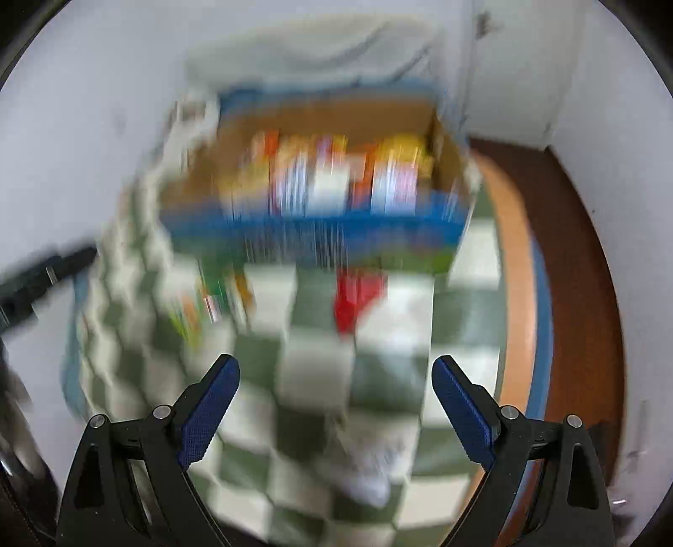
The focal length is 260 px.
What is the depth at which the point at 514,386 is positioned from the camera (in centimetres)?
20.7

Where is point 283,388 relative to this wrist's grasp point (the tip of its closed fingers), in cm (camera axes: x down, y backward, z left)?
(7.6, -13.1, 5.6)

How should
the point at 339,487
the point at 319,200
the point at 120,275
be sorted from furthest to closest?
the point at 120,275 → the point at 319,200 → the point at 339,487

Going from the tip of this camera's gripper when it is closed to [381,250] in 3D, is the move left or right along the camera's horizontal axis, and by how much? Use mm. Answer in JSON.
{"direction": "right", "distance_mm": 44}

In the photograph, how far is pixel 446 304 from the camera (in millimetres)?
253

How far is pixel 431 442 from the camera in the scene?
0.219 m

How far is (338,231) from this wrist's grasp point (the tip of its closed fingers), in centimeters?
13.9

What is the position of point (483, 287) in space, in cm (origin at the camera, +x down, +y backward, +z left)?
(0.5, -24.5, -15.6)

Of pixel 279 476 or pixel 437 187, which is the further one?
pixel 437 187

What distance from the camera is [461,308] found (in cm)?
24.7

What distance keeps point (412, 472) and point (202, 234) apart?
0.356 meters

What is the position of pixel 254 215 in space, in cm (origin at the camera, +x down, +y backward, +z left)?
(-6.5, -23.6, 7.8)

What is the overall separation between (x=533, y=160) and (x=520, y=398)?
1.981m

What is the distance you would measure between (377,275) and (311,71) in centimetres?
145.0

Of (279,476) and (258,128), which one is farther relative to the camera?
(258,128)

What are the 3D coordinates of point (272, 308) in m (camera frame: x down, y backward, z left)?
(0.029, -0.293, 0.072)

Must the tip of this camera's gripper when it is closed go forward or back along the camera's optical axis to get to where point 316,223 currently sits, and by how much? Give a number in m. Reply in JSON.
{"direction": "forward", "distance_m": 0.106}

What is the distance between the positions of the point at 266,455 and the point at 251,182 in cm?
35.1

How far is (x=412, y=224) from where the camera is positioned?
0.213m

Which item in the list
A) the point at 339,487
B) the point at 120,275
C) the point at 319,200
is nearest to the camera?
the point at 339,487

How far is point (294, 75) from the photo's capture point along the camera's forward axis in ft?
3.717

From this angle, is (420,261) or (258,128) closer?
(420,261)

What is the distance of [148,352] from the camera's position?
30.6cm

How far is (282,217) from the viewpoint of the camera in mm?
234

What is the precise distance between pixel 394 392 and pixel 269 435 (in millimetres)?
146

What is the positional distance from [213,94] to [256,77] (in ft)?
1.055

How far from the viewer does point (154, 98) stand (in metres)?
0.837
